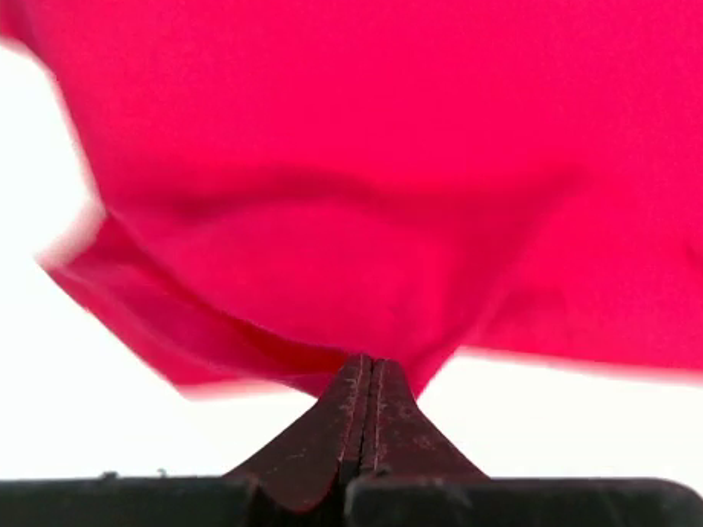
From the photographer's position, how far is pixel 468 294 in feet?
0.847

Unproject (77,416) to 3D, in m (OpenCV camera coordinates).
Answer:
(-0.109, 0.061, 0.241)

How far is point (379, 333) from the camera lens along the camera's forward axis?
253 mm

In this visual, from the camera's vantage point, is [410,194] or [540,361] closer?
[410,194]

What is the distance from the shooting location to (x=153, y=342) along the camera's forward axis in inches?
9.33

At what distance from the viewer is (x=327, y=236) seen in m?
0.248

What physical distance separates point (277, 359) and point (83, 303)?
7.6cm

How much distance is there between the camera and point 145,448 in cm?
24.8

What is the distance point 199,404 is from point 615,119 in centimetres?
21.7

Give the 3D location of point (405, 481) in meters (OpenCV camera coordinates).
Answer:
(0.003, 0.013, 0.034)

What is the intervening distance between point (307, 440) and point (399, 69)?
18.4 cm

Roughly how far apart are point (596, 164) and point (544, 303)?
6.6 centimetres

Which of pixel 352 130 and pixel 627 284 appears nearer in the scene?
pixel 352 130

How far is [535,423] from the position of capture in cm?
27.9

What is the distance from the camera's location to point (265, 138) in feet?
0.759

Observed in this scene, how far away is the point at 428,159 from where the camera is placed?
0.807 ft

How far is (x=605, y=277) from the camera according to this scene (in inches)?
10.67

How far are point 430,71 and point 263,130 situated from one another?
0.071 m

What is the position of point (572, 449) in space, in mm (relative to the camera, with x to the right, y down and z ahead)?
(110, 93, 286)

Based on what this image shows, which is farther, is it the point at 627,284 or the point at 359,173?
the point at 627,284

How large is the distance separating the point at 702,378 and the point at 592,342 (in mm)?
73
